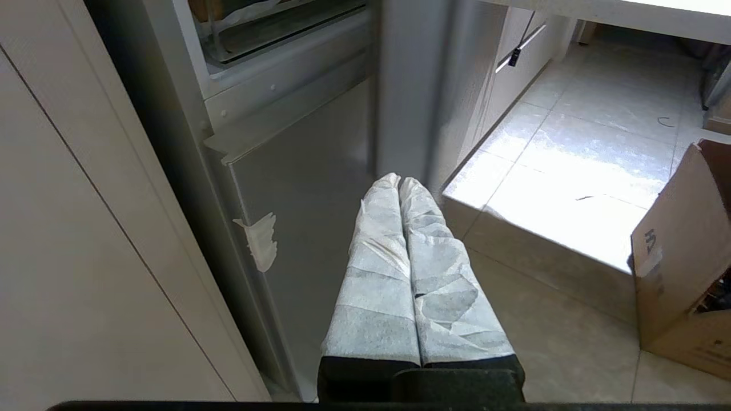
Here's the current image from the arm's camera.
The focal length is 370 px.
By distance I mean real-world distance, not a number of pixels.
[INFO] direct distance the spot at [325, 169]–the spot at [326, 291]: 288 mm
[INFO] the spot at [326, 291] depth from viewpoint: 756 mm
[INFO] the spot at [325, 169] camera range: 581 mm
